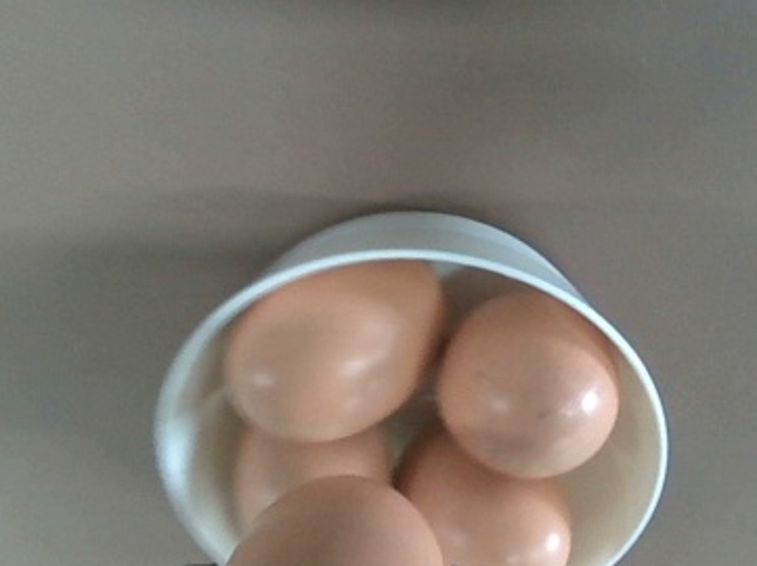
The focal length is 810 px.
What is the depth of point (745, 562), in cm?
26.3
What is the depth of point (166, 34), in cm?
18.4
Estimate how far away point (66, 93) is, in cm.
19.2
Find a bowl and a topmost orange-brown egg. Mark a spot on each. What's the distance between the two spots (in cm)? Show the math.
Bowl: pixel (477, 258), depth ≈ 16.8 cm
Topmost orange-brown egg: pixel (328, 353), depth ≈ 17.1 cm
Offset across the image ≈ 3.7 cm
Depth offset = 17.1 - 16.8 = 0.3 cm
Total distance = √(offset across the image² + depth offset²) = √(3.7² + 0.3²) = 3.7 cm
